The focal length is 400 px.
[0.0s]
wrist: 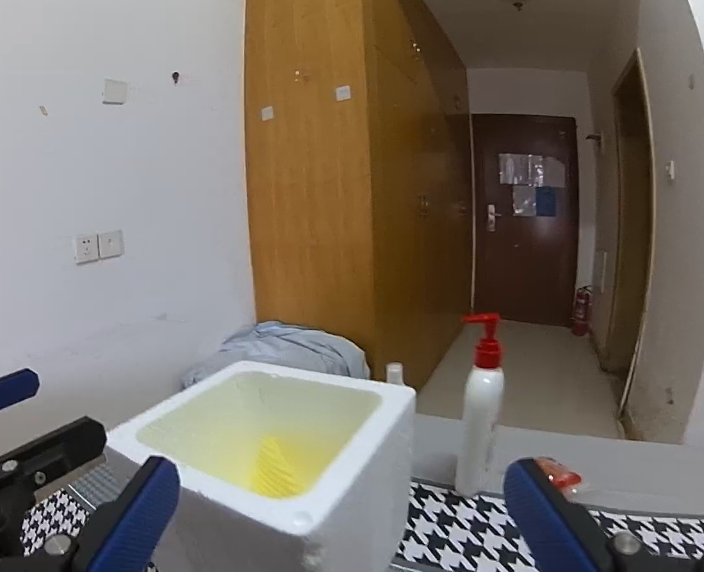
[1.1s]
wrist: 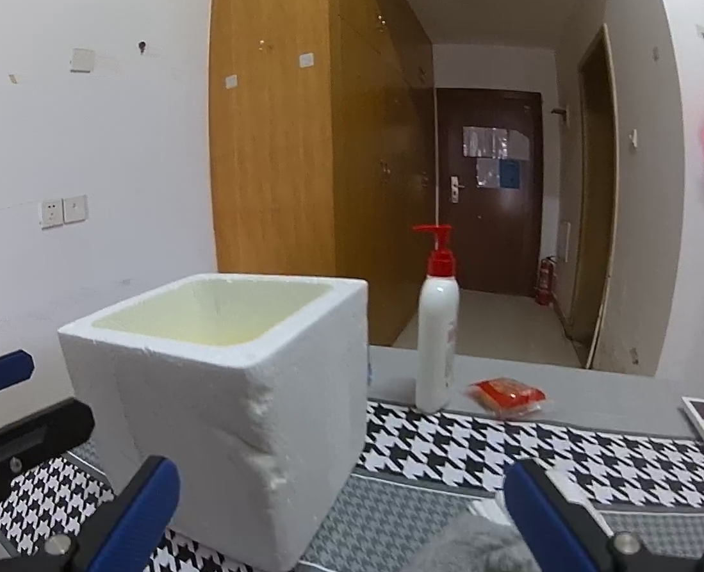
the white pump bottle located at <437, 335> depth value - 1.3 feet
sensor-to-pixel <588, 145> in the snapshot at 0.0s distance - 10.1 feet
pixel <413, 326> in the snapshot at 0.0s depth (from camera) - 6.8 feet
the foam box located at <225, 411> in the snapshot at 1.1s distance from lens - 0.6 feet
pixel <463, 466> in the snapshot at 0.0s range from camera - 1.2 feet
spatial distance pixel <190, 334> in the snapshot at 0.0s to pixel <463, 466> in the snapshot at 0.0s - 4.2 feet
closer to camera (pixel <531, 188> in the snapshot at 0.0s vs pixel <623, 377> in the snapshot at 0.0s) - Pixel <623, 377> in the snapshot at 0.0s
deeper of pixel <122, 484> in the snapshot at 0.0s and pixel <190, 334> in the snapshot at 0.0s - Pixel <190, 334> in the snapshot at 0.0s
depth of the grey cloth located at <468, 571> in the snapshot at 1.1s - 0.6 feet
